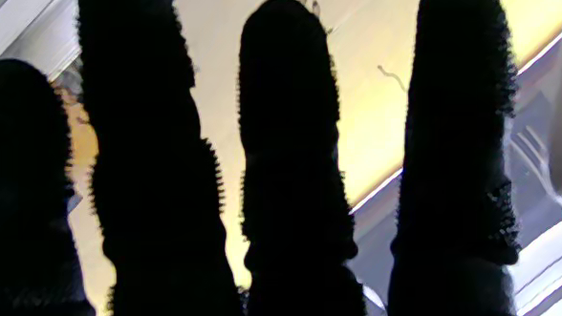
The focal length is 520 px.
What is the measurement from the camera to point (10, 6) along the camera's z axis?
1.393 ft

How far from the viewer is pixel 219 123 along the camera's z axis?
0.521 m

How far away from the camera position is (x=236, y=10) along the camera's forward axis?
0.468 m

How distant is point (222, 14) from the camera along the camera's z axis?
46.6 cm

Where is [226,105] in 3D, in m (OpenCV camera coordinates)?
(-0.054, -0.053, 0.513)

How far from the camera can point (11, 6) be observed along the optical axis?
425mm

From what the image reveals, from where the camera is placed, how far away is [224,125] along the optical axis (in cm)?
52.3

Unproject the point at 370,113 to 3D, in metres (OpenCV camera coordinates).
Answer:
(0.094, -0.049, 0.555)

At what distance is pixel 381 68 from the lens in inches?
20.97

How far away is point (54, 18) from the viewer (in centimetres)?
43.7

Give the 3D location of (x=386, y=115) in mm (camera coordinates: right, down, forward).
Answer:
(112, -47, 560)

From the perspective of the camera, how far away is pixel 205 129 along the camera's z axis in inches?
20.52
